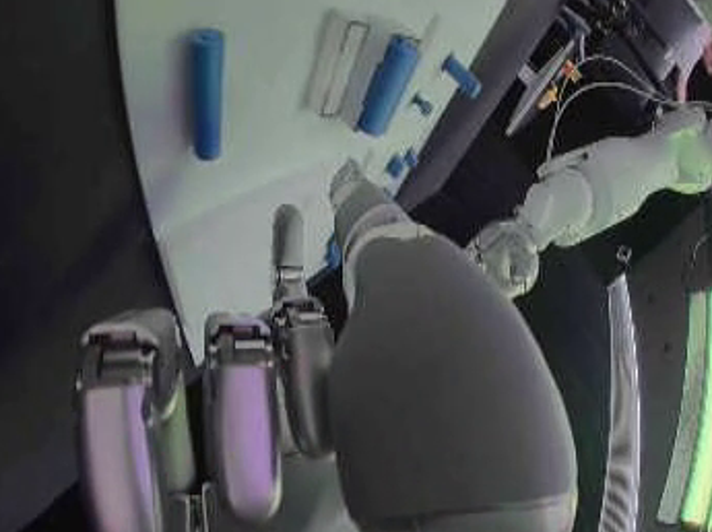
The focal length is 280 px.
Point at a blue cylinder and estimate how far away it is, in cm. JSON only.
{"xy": [205, 44], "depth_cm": 8.3}
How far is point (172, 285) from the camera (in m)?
0.183
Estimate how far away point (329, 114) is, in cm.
17.5
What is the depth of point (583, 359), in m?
1.541
